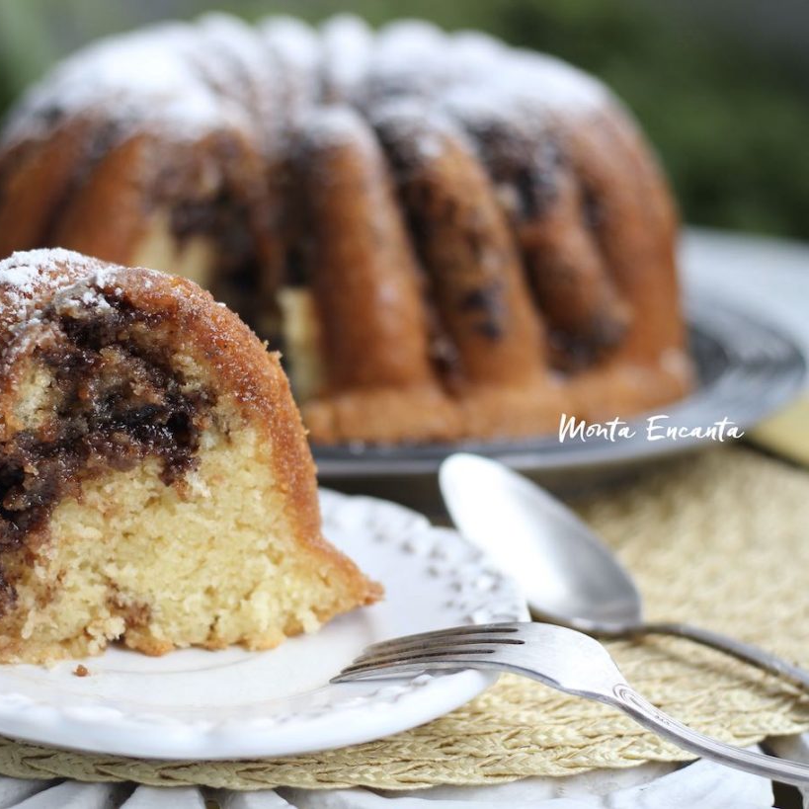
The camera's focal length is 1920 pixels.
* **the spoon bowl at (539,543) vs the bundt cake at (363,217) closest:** The spoon bowl
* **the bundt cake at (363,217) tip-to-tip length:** 20.4 cm
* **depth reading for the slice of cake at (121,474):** 38.4 cm
